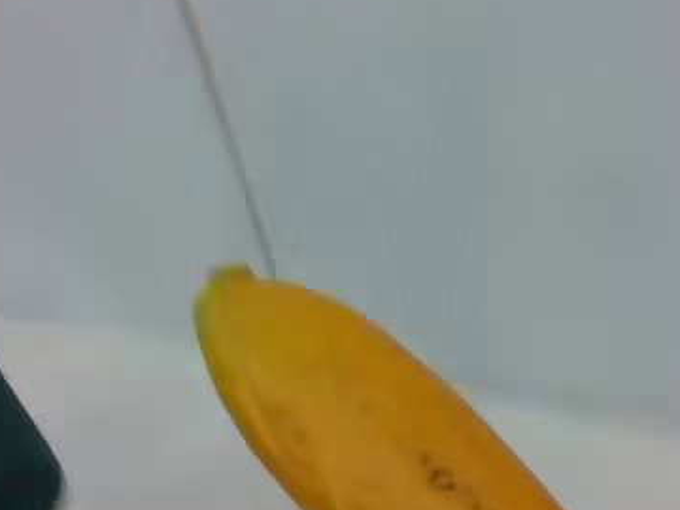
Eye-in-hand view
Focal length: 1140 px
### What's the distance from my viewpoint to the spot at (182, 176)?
51.1 cm.

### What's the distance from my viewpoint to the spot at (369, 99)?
42.2 cm.

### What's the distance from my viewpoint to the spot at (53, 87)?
52.5 cm.

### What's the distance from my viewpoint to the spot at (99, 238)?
57.5 cm.

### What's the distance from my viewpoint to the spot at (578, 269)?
41.0 cm.

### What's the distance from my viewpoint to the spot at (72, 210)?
57.3 cm.

